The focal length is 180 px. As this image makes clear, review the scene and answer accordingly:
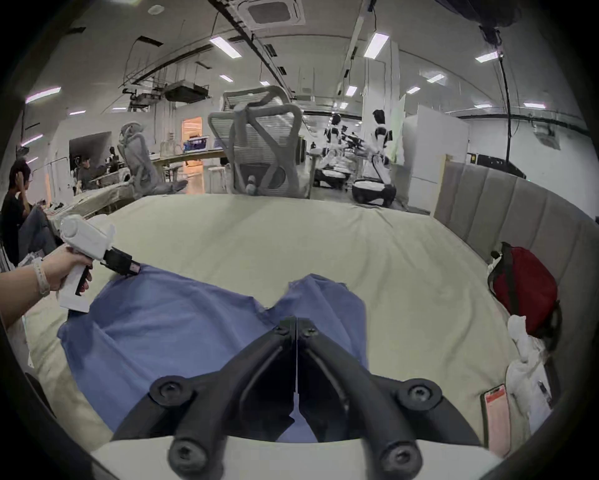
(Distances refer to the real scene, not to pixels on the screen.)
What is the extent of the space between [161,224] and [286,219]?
51.0cm

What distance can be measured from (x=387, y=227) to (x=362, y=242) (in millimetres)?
205

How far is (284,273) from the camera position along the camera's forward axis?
14.99 inches

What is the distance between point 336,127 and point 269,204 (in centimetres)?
311.4

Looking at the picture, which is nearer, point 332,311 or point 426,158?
point 332,311

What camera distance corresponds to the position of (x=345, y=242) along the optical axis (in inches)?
20.33

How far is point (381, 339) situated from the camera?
237mm

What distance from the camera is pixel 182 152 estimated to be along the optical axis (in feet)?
5.87

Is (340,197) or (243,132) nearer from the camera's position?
(243,132)

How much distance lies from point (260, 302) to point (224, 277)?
11.1cm

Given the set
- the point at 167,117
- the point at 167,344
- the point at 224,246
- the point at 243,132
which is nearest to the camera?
the point at 167,344

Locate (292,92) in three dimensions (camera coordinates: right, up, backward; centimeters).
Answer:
(-31.4, 637.8, -594.0)

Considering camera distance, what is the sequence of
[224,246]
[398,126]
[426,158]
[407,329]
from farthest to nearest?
1. [398,126]
2. [426,158]
3. [224,246]
4. [407,329]

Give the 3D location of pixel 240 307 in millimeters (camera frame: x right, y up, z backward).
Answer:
(-100, -113, -277)

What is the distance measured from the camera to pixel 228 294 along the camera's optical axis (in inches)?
11.75

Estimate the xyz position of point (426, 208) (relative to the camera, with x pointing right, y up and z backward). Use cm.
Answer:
(215.3, 52.8, -247.2)

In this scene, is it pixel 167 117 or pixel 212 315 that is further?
pixel 167 117

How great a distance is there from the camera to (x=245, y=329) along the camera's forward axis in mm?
243

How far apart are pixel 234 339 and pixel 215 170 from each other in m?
3.21

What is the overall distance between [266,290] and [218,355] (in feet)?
0.51

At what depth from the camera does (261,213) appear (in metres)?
0.69

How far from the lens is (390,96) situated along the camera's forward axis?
3794 mm

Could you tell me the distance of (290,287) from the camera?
0.34 metres
